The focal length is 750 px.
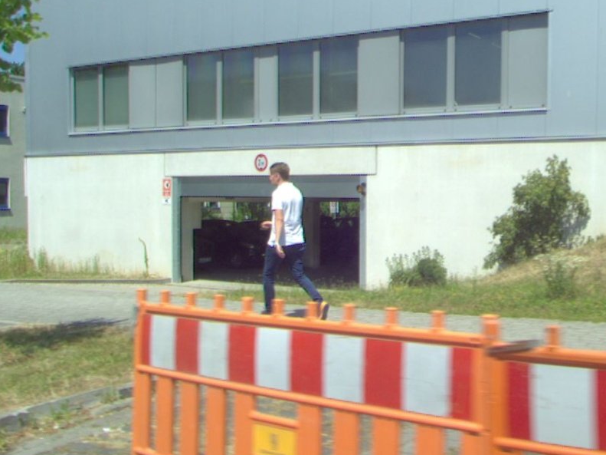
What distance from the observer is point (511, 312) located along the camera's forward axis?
9.22 m

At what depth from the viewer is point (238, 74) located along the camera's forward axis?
72.5 ft

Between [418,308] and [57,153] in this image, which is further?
[57,153]

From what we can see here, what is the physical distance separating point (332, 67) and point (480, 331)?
10231 millimetres

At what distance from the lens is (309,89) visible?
57.8 feet

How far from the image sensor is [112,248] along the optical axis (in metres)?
21.7

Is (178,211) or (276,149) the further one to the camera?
(178,211)

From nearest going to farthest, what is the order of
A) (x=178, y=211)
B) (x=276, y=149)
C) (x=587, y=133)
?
(x=587, y=133), (x=276, y=149), (x=178, y=211)

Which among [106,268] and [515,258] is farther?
[106,268]

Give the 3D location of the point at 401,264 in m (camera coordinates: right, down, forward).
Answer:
(2.07, 0.73, 15.49)

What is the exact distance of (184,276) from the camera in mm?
20470

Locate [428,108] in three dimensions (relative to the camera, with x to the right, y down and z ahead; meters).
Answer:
(2.67, -2.41, 15.64)

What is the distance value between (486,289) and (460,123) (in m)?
4.66

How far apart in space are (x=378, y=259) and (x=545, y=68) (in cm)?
525

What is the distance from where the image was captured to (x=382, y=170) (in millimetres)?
16216

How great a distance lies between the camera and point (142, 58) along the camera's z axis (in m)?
20.8

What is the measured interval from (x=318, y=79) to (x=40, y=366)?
37.2 ft

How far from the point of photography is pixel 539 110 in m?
14.1

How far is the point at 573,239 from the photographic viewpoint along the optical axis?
13.7 meters

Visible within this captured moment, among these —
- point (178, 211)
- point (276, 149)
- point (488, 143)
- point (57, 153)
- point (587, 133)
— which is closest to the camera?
point (587, 133)

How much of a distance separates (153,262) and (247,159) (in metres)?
4.13

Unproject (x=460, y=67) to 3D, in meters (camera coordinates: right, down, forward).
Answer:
(3.26, -3.18, 15.19)

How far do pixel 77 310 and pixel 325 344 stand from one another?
198 inches
